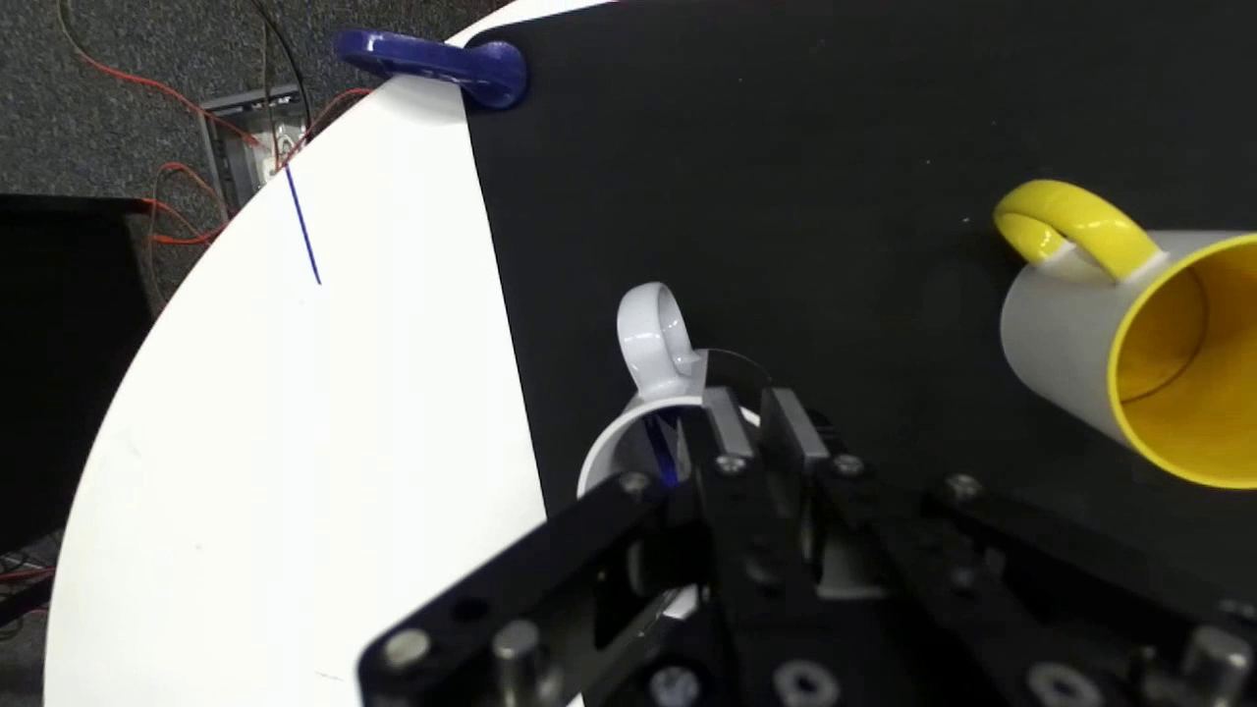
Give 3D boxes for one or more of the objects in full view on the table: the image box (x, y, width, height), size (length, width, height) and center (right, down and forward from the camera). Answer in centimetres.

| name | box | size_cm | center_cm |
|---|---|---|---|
| blue plastic handle | [335, 29, 192, 80] | [8.2, 2.8, 3.4] | [-9.1, -13.4, 31.5] |

